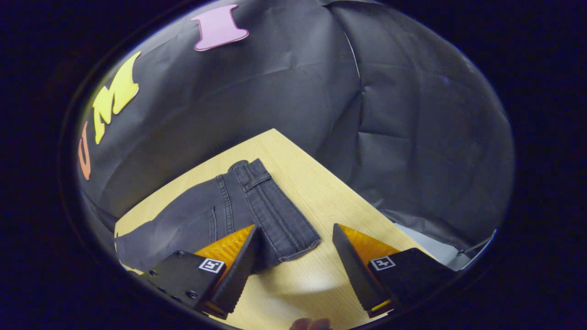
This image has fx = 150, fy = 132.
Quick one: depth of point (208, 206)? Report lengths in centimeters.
20.5 centimeters or so.
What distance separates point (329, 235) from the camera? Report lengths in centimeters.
I'd say 13.8 centimeters.
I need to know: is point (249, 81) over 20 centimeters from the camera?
yes
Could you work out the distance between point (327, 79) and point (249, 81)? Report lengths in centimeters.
~27.7 centimeters
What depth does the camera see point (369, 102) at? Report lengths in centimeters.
Roughly 51.9 centimeters.
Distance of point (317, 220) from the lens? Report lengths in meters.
0.157 meters from the camera.
